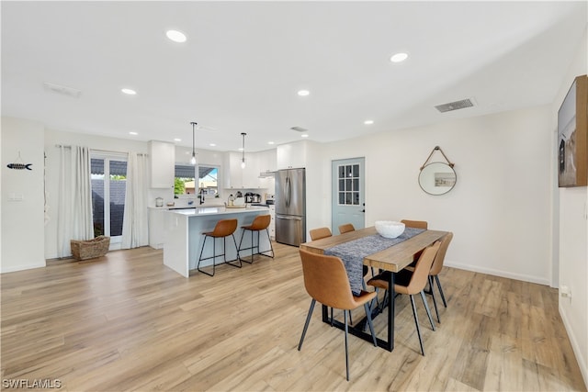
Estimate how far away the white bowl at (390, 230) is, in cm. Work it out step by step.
Opposite edges: (375, 228), (405, 228)
Physical span ≈ 33.4 cm
Span in pixels = 405 - 375 = 30 px
Focal length ≈ 240 px
Distance = focal length · physical span / span in pixels = 240 · 33.4 / 30 = 267.2 cm
